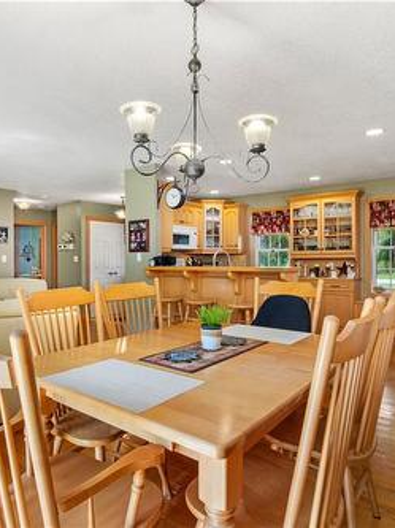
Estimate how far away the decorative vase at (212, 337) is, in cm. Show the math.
Opposite edges: (211, 326), (211, 351)
Physical span ≈ 11.3 cm
Span in the image = 351 − 326 = 25 px
Focal length ≈ 370 px
Distance = focal length × physical span ÷ span in the image = 370 × 11.3 ÷ 25 = 167.2 cm
